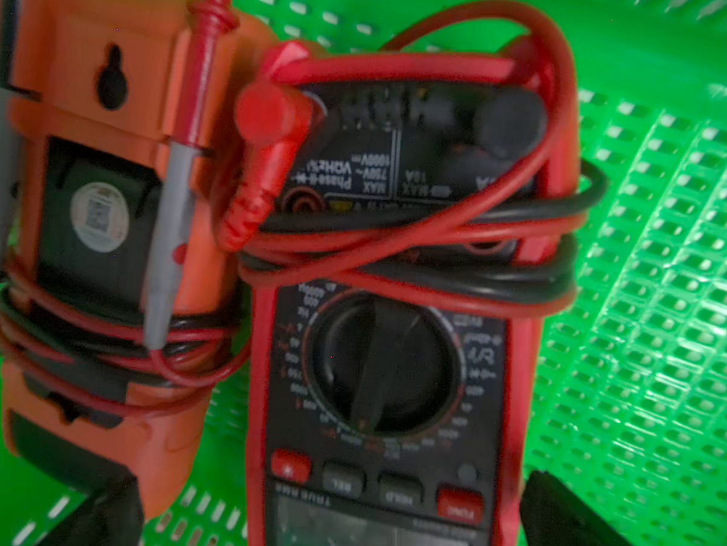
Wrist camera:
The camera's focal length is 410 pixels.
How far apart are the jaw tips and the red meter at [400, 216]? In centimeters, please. 6.2 cm.
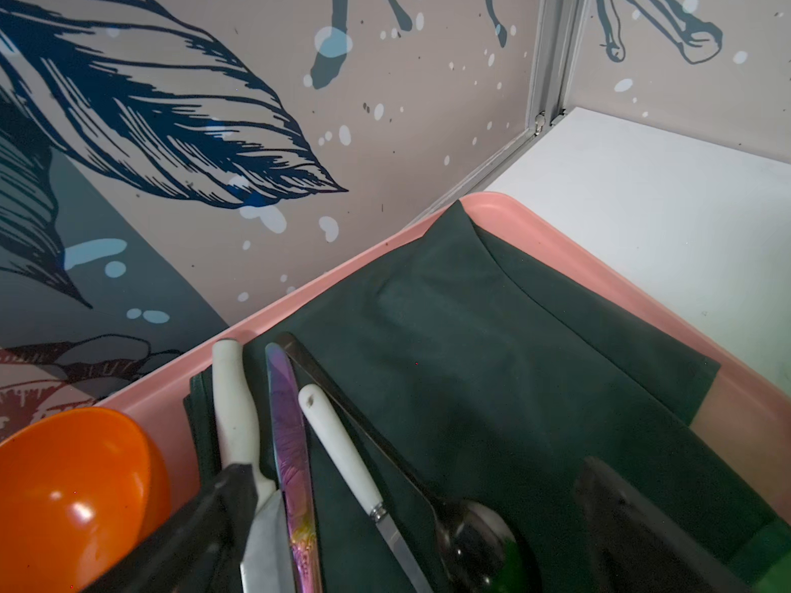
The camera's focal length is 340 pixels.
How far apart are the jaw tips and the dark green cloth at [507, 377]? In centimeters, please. 11.9 cm.
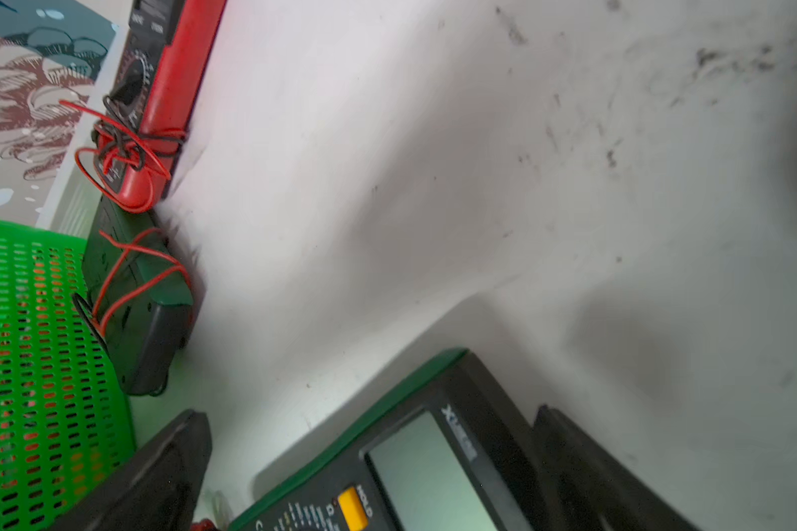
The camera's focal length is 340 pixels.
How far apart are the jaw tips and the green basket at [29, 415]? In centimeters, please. 28.7 cm.
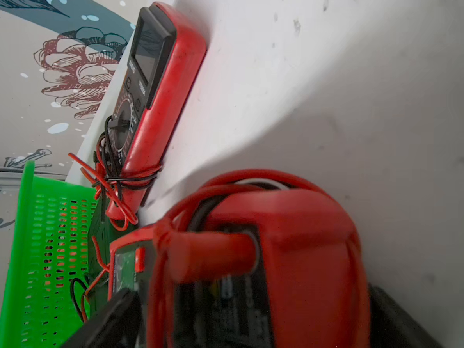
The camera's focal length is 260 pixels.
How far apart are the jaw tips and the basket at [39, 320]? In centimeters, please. 29.3 cm.
